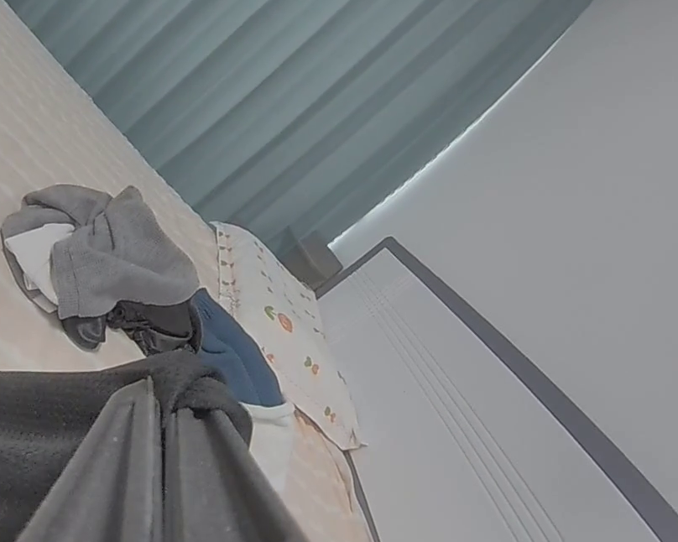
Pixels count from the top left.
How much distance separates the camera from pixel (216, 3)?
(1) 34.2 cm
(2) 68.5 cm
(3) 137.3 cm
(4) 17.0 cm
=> (3) 137.3 cm
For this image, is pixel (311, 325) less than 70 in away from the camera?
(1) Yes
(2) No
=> (1) Yes
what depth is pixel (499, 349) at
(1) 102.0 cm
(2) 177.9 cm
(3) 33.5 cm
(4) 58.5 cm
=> (1) 102.0 cm
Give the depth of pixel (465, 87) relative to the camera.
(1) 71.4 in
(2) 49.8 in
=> (1) 71.4 in
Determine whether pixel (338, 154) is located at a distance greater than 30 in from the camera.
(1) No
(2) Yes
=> (2) Yes
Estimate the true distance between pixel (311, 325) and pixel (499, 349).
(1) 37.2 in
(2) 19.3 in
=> (2) 19.3 in
